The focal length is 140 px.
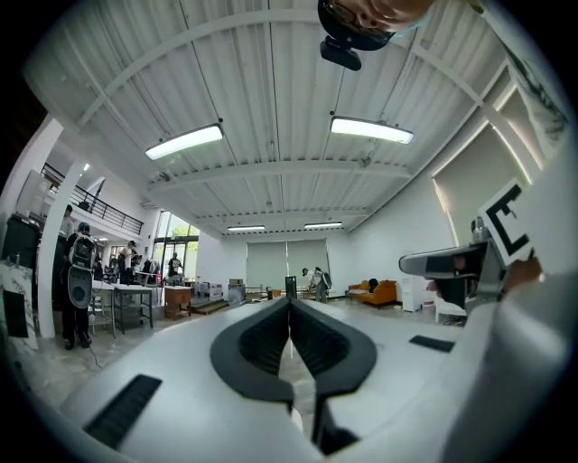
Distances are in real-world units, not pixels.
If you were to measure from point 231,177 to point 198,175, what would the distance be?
68.5cm

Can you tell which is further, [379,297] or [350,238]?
[350,238]

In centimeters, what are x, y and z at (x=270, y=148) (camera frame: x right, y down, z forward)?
(-26.3, -129.6, 195.3)

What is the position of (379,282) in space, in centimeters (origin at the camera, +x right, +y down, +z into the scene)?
(287.0, 160.7, 360.6)

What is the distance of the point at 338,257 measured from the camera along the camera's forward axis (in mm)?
5113

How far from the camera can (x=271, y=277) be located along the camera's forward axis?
483.0cm

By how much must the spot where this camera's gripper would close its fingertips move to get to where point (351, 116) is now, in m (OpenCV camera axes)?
(0.852, -1.583, 1.287)

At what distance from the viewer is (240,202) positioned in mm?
3418

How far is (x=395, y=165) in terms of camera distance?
2.223 m

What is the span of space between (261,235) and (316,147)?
12.505 feet

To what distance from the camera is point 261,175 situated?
8.305ft

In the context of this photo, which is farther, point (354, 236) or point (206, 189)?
point (354, 236)

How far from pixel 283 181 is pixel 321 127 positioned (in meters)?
1.342

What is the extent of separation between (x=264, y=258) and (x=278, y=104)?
14.943ft

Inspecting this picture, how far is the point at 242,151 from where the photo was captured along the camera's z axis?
76.64 inches

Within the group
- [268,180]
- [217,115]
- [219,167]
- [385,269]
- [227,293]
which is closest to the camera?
[217,115]

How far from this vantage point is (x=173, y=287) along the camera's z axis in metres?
2.782

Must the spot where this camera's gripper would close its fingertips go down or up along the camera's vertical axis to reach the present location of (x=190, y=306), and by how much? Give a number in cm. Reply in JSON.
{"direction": "down", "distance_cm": 206.2}

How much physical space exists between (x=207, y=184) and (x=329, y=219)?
372.6cm

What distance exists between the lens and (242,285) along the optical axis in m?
4.785

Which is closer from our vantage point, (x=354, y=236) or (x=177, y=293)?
(x=177, y=293)

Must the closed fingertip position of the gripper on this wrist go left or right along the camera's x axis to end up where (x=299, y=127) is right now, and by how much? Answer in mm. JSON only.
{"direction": "right", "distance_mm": 160}

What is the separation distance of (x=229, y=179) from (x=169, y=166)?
1222mm

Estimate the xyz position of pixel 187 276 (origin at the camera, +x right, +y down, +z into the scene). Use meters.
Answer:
(-4.141, 1.889, 4.771)

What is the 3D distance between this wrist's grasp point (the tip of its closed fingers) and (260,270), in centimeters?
507.4

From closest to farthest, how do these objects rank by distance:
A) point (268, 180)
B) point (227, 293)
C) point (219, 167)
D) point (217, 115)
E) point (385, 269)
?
1. point (217, 115)
2. point (219, 167)
3. point (268, 180)
4. point (385, 269)
5. point (227, 293)

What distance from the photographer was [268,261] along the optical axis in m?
4.958
